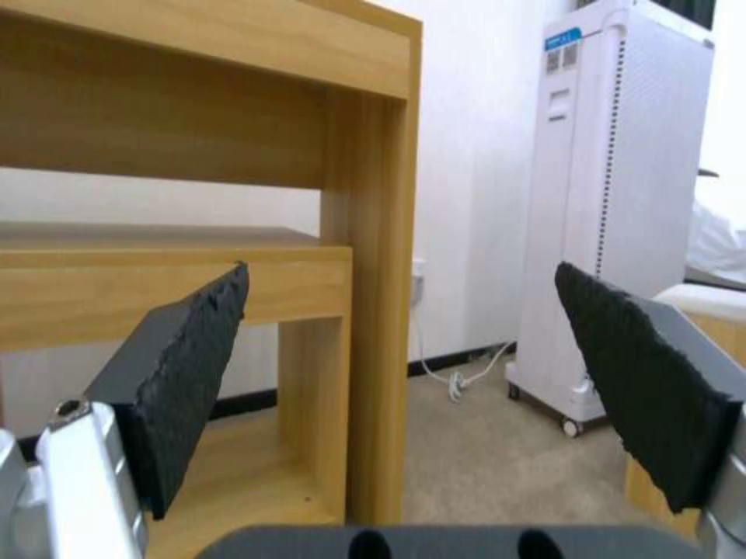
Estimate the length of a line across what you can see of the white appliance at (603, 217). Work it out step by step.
Actual size ≈ 55.6 cm
Edge pixels: (529, 209), (691, 227)
Apparent size = √((691 − 529)² + (227 − 209)²) = 163 px
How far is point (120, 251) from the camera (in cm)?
50.9
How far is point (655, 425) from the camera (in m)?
0.086
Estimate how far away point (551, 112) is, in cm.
124.7
